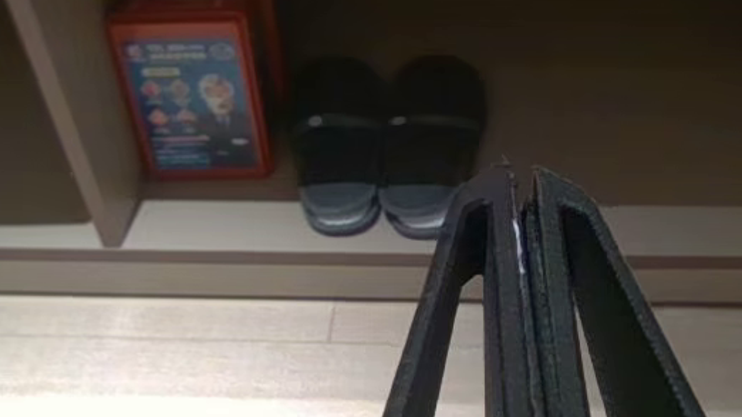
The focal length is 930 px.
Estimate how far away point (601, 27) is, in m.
1.192
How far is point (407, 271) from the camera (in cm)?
93.5
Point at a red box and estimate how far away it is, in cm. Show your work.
Location: (181, 32)
Edges: (125, 92), (255, 76)
Apparent size = √((255 − 125)² + (92 − 76)²) = 131 px
Physical size ≈ 13.4 cm
Distance from the camera = focal length × physical size ÷ apparent size = 930 × 13.4 ÷ 131 = 95.1 cm
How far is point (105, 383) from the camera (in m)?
0.911
